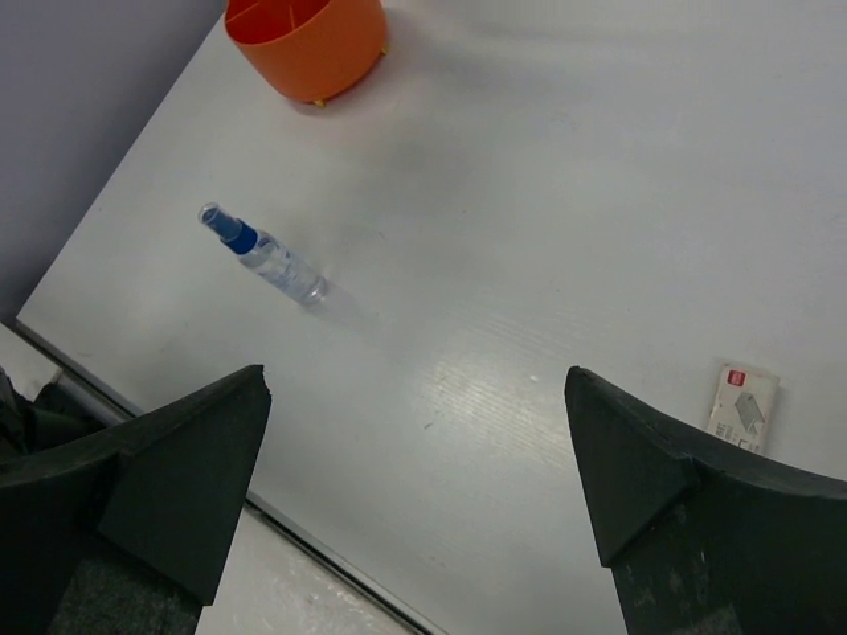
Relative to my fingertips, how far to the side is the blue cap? 0.137 meters left
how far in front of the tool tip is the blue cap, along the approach approximately 0.198 meters
